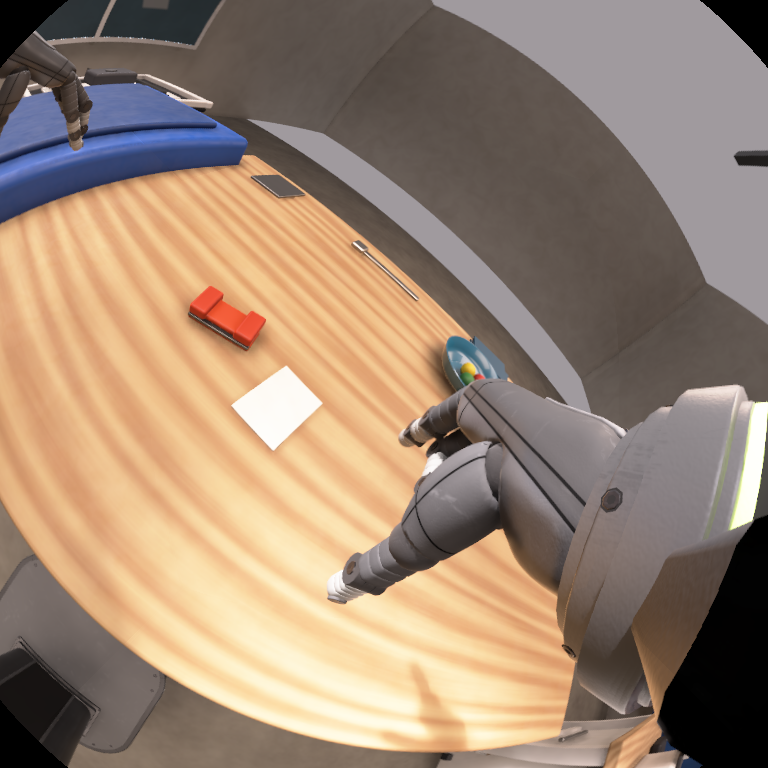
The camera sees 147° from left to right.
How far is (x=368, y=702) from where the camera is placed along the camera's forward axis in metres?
0.192

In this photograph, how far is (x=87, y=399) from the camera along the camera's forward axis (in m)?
0.197

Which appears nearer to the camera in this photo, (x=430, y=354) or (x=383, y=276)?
(x=430, y=354)

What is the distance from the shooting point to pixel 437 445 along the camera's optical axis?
14.8 cm

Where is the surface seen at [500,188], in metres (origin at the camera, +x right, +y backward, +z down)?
(2.193, -4.515, -3.680)

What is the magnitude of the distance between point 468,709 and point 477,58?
7279 mm

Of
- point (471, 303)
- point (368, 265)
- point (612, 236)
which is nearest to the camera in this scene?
point (368, 265)

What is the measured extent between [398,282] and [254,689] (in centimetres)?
78.1

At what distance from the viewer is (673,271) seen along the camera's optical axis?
148.82 inches

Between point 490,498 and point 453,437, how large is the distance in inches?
2.81

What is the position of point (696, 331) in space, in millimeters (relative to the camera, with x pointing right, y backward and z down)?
(5875, -3362, -987)

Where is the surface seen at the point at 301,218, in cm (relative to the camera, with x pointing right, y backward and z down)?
(-19.6, -62.1, -39.4)

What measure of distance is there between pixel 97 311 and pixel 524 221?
618.4cm

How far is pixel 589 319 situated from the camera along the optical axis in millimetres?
5203

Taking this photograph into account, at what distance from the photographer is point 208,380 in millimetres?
303

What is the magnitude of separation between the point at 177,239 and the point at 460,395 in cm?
50.1

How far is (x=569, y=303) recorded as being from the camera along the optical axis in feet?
17.128

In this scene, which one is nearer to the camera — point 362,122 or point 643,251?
point 643,251

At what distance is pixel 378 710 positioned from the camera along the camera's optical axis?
7.42 inches

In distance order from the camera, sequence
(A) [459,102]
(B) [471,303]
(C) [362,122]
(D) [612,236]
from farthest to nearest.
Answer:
(C) [362,122], (D) [612,236], (A) [459,102], (B) [471,303]

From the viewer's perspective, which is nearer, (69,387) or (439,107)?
(69,387)

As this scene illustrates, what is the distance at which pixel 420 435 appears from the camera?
0.157 metres

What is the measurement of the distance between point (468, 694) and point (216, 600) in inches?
14.29
